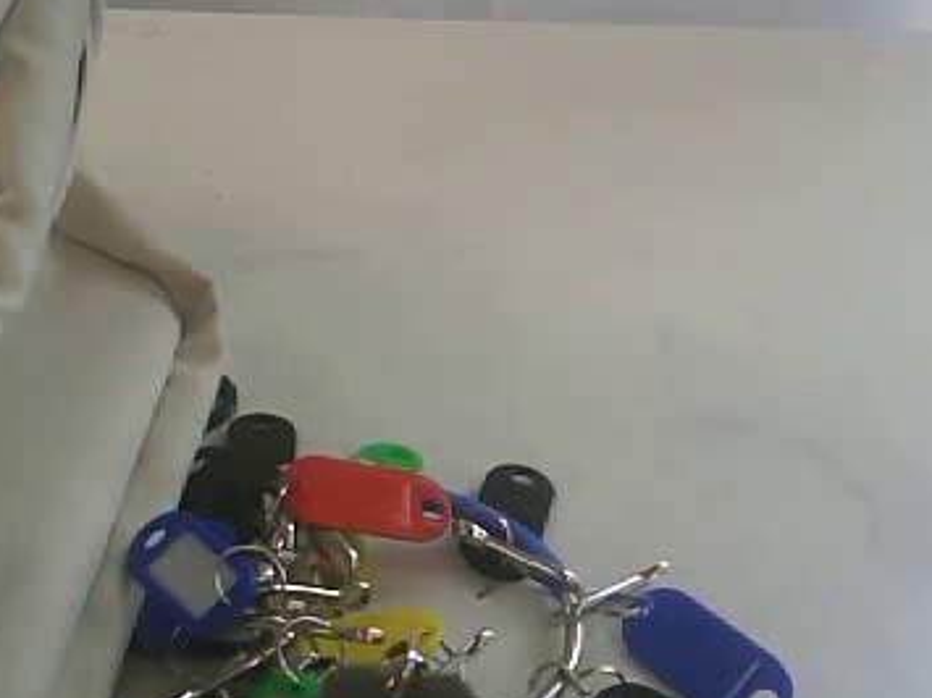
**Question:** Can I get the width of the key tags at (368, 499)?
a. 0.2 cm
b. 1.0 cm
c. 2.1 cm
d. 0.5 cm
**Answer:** c

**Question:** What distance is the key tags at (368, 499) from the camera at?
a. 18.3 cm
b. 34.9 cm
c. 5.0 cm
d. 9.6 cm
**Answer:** b

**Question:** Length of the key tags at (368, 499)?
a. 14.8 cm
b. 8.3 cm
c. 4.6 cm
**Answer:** c

